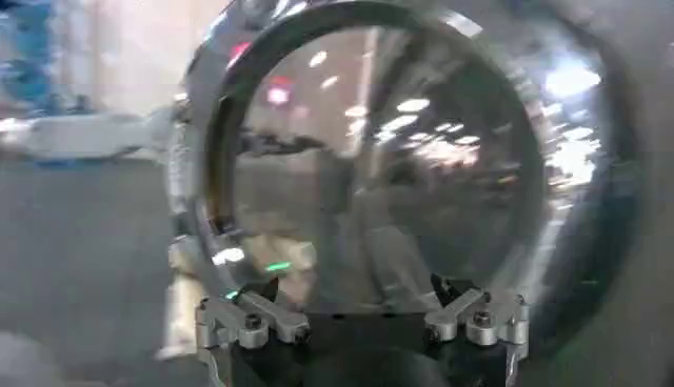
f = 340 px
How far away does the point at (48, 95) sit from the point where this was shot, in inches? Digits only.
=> 102.1
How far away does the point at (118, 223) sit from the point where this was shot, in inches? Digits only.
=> 61.0
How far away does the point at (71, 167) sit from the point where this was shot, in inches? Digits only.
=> 94.9
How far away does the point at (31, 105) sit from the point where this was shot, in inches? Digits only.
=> 100.8
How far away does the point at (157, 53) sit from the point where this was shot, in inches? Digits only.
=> 118.7
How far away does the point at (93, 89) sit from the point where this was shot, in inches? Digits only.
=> 114.5
